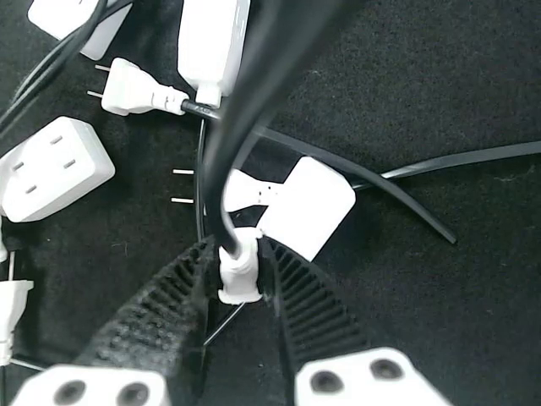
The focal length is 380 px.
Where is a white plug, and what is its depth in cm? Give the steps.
Location: (239, 282)
Edges: (220, 266), (258, 266)
Size in pixels = 258 − 220 = 38 px
Real size ≈ 1.2 cm
Distance from the camera = focal length × real size / size in pixels = 380 × 1.2 / 38 = 12.0 cm
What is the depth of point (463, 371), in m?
0.155
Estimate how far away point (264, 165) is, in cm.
17.1
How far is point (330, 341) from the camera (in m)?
0.088
